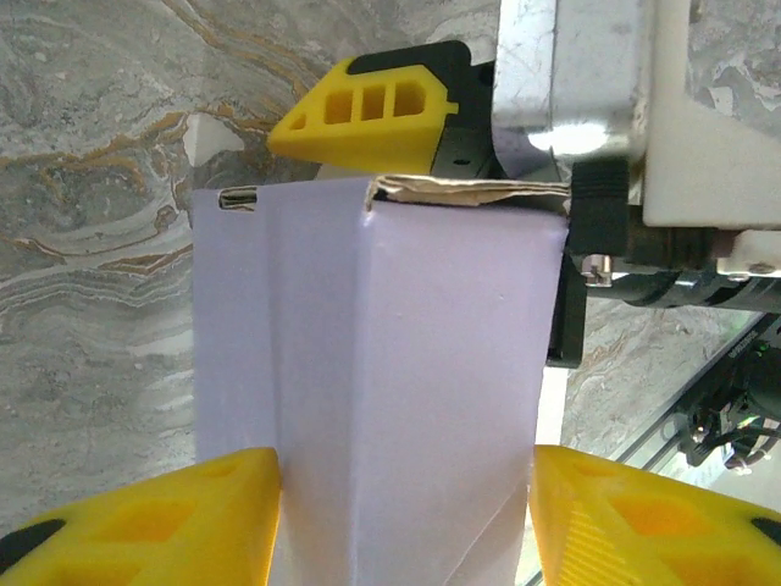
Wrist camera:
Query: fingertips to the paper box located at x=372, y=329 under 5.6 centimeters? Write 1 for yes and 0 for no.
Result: 1
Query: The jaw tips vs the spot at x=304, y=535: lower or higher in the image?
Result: higher
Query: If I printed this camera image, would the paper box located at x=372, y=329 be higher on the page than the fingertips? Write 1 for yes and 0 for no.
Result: 1
